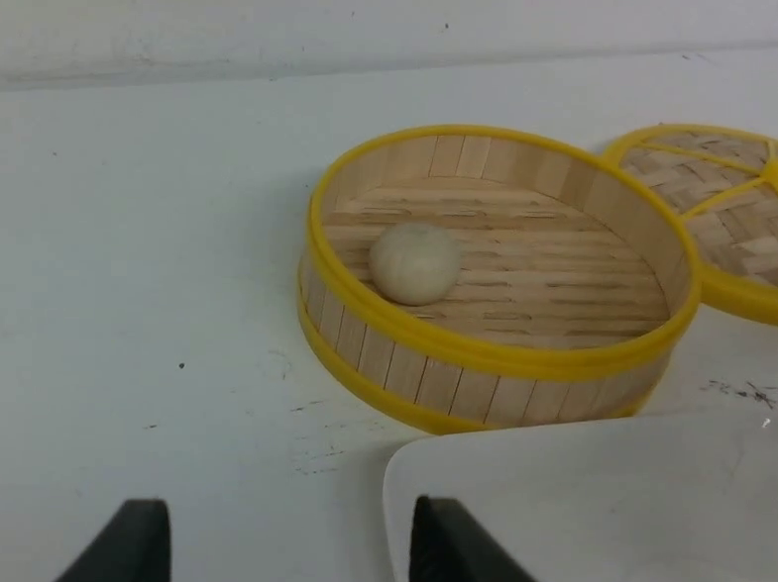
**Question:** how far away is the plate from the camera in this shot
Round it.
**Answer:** Approx. 46cm

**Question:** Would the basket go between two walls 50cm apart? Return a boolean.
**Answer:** True

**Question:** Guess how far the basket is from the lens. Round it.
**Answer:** Approx. 46cm

